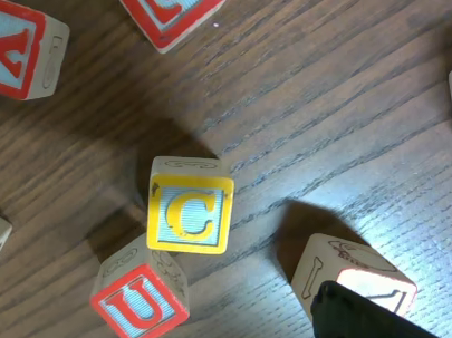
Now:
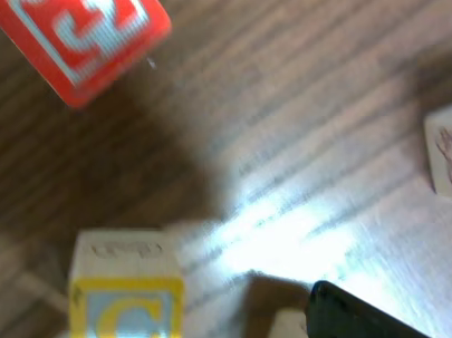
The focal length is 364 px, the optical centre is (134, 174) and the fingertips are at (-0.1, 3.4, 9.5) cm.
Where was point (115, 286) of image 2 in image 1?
[182, 183]
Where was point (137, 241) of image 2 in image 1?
[198, 162]
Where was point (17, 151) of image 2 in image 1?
[111, 91]
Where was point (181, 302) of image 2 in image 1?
[230, 201]
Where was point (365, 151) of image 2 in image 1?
[393, 98]
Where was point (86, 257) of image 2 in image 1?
[160, 166]
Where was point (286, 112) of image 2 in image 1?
[324, 64]
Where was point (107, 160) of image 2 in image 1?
[178, 98]
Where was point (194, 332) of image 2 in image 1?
[239, 245]
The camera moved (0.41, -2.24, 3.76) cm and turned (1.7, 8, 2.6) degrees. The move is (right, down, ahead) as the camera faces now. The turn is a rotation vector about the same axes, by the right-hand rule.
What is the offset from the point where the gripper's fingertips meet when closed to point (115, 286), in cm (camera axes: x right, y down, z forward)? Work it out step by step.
In image 1: (182, 183)
Lens distortion: small
Without the rotation = (182, 183) rotated by (-1.7, -8, -2.6) degrees = (132, 193)
Shift in y = 193 - 286 = -93 px
Pixels from centre = 193 - 174 = 19 px
Depth = (focal length * move down - pixels from centre * move ahead) / shift = (364 * (-2.24) - 19 * 3.76) / (-93) = (-815.36 - 71.44) / (-93) = -886.8 / (-93) = 9.5 cm
Right of the camera = (x - centre x) * depth / focal length = (115 - 134) * 9.5 / 364 = -0.5 cm
Down from the camera = (y - centre y) * depth / focal length = (286 - 174) * 9.5 / 364 = 2.9 cm
From the fingertips = (right, down, depth) - fingertips = (-0.5, 2.9, 9.5) - (-0.1, 3.4, 9.5) = (-0.4, -0.5, 0.0) cm
Would the fingertips close on that exact spot? yes
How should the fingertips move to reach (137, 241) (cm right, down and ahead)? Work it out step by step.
In image 1: (198, 162)
Lens distortion: small
Without the rotation = (198, 162) rotated by (-1.7, -8, -2.6) degrees = (146, 171)
Shift in y = 171 - 241 = -70 px
Pixels from centre = 171 - 174 = -3 px
Depth = (focal length * move down - pixels from centre * move ahead) / shift = (364 * (-2.24) - (-3) * 3.76) / (-70) = (-815.36 - (-11.28)) / (-70) = -804.08 / (-70) = 11.5 cm
Right of the camera = (x - centre x) * depth / focal length = (137 - 134) * 11.5 / 364 = 0.1 cm
Down from the camera = (y - centre y) * depth / focal length = (241 - 174) * 11.5 / 364 = 2.1 cm
From the fingertips = (right, down, depth) - fingertips = (0.1, 2.1, 11.5) - (-0.1, 3.4, 9.5) = (0.2, -1.3, 2.0) cm
Would the fingertips close on that exact spot? no
